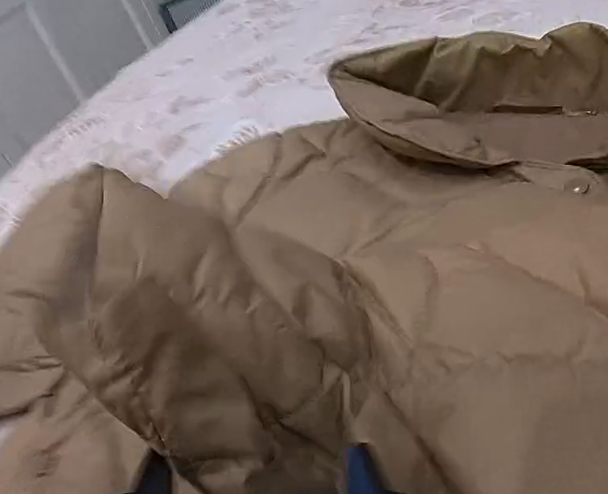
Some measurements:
3D distance between the surface at (x=429, y=237) and the surface at (x=80, y=102): 140.9 centimeters
3D distance between the surface at (x=388, y=63) and the surface at (x=607, y=127): 15.3 centimeters
3D distance between the surface at (x=137, y=411) and the surface at (x=395, y=475): 8.9 centimeters
farther one between the surface at (x=80, y=102) and the surface at (x=395, y=475): the surface at (x=80, y=102)
nearer item, the surface at (x=429, y=237) vs the surface at (x=607, y=127): the surface at (x=429, y=237)
the surface at (x=11, y=433) camera depth: 23.2 centimeters
camera-nearest of the surface at (x=137, y=411) and the surface at (x=388, y=63): the surface at (x=137, y=411)
